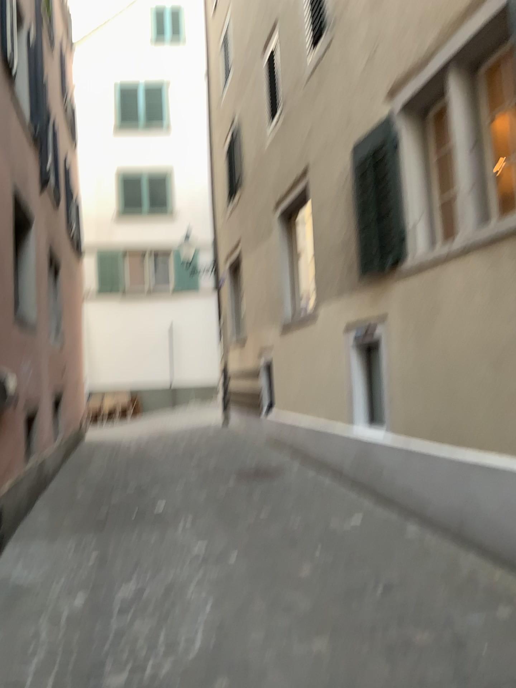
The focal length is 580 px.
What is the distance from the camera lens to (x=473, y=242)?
4297 mm

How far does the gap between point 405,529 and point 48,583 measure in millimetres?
2769

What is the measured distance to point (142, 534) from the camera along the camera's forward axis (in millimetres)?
4953

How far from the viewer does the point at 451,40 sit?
4324 millimetres

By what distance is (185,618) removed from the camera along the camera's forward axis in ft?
11.1

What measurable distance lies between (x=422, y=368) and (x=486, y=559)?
63.8 inches

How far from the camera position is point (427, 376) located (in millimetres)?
4922

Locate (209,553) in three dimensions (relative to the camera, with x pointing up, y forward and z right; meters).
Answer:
(-1.62, 4.42, -0.38)

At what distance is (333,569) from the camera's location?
395cm

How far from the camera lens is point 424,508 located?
16.0 feet

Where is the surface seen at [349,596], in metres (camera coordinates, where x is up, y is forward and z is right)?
(-1.55, 3.51, 0.55)

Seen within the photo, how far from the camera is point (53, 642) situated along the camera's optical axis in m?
3.15

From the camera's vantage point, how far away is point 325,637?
3049 millimetres

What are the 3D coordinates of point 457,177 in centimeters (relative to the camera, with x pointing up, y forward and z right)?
(131, 459, 157)

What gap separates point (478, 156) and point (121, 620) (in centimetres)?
414
